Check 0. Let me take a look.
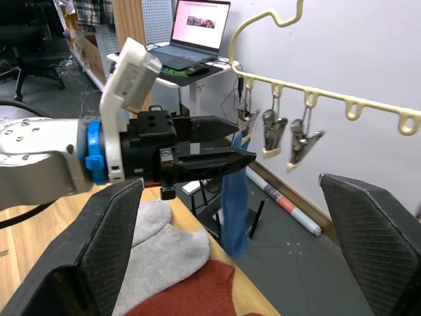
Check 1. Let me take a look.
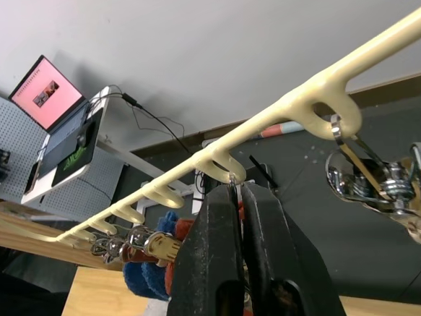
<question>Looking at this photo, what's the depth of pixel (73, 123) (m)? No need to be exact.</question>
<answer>1.17 m</answer>
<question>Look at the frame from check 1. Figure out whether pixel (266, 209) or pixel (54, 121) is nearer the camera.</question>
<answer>pixel (266, 209)</answer>
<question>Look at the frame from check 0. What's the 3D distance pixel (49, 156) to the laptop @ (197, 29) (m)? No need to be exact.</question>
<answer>1.29 m</answer>
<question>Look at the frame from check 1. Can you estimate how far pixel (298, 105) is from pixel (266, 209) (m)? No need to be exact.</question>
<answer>0.03 m</answer>
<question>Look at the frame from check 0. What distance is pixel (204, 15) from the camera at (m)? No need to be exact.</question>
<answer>1.27 m</answer>
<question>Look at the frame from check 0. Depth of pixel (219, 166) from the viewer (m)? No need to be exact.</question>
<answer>0.21 m</answer>
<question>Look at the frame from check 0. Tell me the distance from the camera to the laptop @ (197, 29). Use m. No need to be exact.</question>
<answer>1.30 m</answer>
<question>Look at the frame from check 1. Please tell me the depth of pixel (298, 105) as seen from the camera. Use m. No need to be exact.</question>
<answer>0.08 m</answer>
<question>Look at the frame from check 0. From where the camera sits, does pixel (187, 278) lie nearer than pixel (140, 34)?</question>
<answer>yes</answer>
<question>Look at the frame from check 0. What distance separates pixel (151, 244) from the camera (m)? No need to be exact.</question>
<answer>0.36 m</answer>
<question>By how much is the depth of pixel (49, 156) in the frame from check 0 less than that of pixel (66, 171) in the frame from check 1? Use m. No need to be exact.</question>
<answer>0.85 m</answer>
